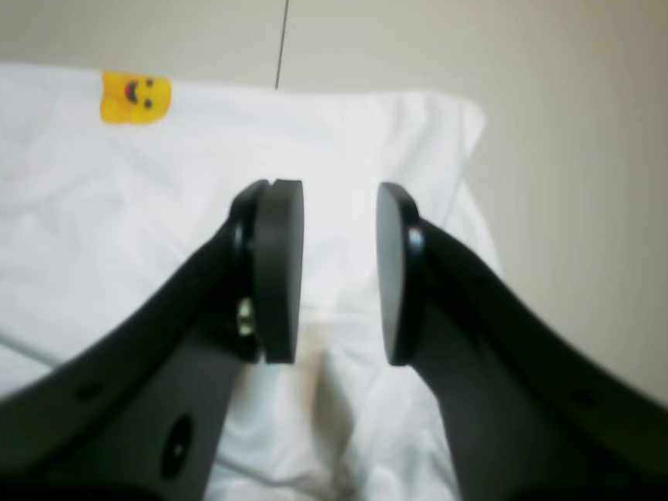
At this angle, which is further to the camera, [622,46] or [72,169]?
[622,46]

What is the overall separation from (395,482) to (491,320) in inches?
5.51

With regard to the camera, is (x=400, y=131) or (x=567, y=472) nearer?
(x=567, y=472)

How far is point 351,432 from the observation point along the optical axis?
0.184m

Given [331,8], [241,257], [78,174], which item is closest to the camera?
[241,257]

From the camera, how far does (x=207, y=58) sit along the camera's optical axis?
247 millimetres

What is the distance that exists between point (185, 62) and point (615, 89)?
30.0 cm

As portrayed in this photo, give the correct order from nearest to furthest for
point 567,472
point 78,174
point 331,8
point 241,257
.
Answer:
point 567,472 < point 241,257 < point 78,174 < point 331,8

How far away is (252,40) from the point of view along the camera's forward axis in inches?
10.21

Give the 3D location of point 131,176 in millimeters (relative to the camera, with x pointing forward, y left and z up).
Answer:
(203, 98, 36)

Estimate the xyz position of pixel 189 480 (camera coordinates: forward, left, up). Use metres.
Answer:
(0.075, 0.026, -0.041)

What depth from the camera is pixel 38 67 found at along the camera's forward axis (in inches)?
8.70

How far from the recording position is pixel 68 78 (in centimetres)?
22.1

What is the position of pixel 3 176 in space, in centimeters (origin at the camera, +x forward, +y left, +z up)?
(19.4, 15.3, 3.4)

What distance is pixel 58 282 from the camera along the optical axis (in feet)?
0.529

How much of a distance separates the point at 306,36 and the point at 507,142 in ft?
0.477

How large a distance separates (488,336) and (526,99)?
270 mm

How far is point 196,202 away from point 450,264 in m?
0.152

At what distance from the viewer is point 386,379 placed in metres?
0.193

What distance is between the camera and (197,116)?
22.4cm

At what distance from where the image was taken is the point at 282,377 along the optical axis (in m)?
0.187

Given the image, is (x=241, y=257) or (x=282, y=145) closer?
(x=241, y=257)

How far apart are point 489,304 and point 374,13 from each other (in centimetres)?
27.7
